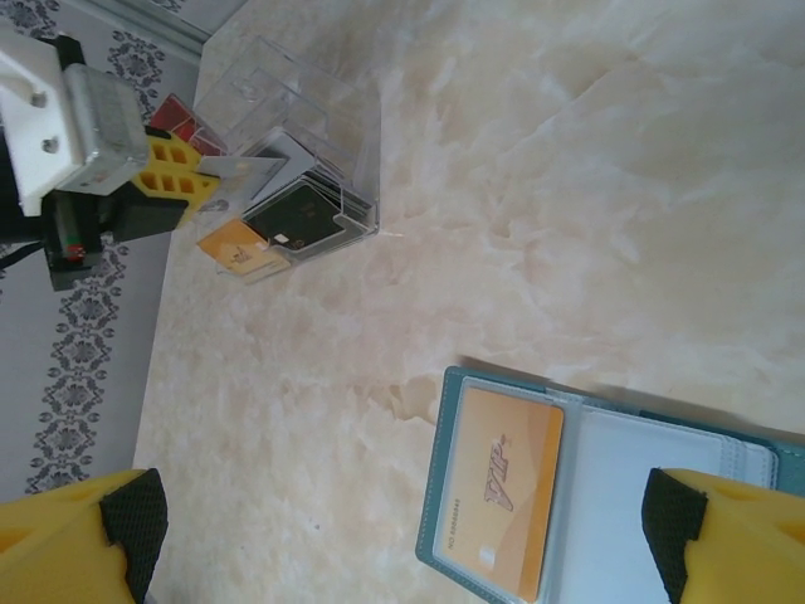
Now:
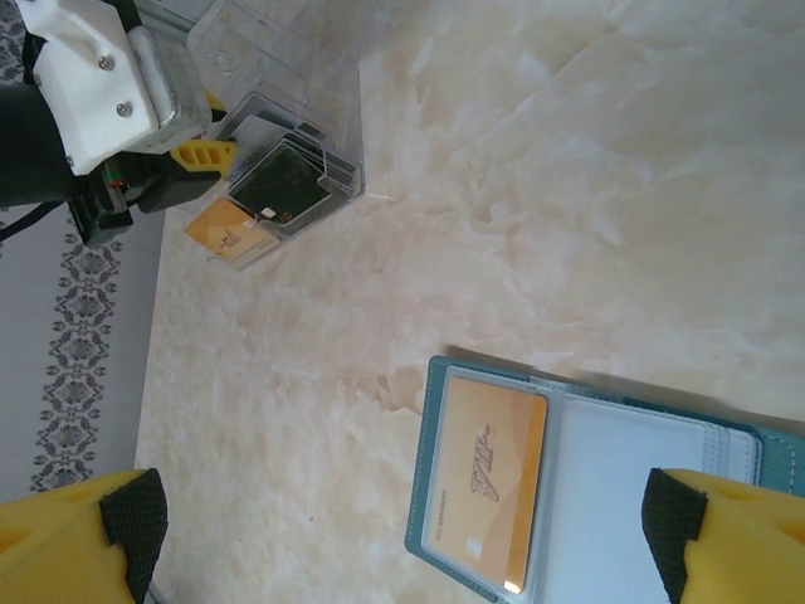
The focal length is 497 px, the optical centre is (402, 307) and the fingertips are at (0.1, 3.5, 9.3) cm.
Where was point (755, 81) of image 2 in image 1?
[772, 111]
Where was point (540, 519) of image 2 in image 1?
[554, 530]
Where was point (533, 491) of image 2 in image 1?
[548, 501]
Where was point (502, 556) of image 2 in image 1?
[515, 566]
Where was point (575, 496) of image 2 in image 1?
[591, 507]
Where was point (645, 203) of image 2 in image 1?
[664, 223]
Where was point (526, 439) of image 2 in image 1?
[542, 450]
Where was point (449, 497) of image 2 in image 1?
[462, 506]
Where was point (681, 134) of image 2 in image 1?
[699, 158]
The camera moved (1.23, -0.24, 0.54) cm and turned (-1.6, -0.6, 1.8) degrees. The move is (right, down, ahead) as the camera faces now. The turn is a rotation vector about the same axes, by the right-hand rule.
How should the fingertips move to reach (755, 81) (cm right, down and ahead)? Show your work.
Match in image 1: (772, 111)
Lens distortion: small
Without the rotation = (772, 111) rotated by (1.6, 0.6, -1.8) degrees = (778, 81)
Disparity in x = 778 - 755 = 23 px
Pixels from centre = 778 - 402 = 376 px
Depth = (focal length * move right - pixels from centre * move ahead) / disparity = (497 * 1.23 - 376 * 0.54) / 23 = (611.31 - 203.04) / 23 = 408.27 / 23 = 17.8 cm
Right of the camera ≈ 12.8 cm
Down from the camera ≈ -8.2 cm
From the fingertips = (right, down, depth) - fingertips = (12.8, -8.2, 17.8) - (0.1, 3.5, 9.3) = (12.7, -11.7, 8.5) cm
Between the fingers? no
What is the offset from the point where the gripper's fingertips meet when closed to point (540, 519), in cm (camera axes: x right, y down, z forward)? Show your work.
Match in image 1: (554, 530)
Lens distortion: small
Without the rotation = (554, 530) rotated by (1.6, 0.6, -1.8) degrees = (565, 509)
Disparity in x = 565 - 540 = 25 px
Pixels from centre = 565 - 402 = 163 px
Depth = (focal length * move right - pixels from centre * move ahead) / disparity = (497 * 1.23 - 163 * 0.54) / 25 = (611.31 - 88.02) / 25 = 523.29 / 25 = 20.9 cm
Right of the camera = (x - centre x) * depth / focal length = (540 - 402) * 20.9 / 497 = 5.8 cm
Down from the camera = (y - centre y) * depth / focal length = (519 - 307) * 20.9 / 497 = 8.9 cm
From the fingertips = (right, down, depth) - fingertips = (5.8, 8.9, 20.9) - (0.1, 3.5, 9.3) = (5.7, 5.4, 11.6) cm
Between the fingers? no
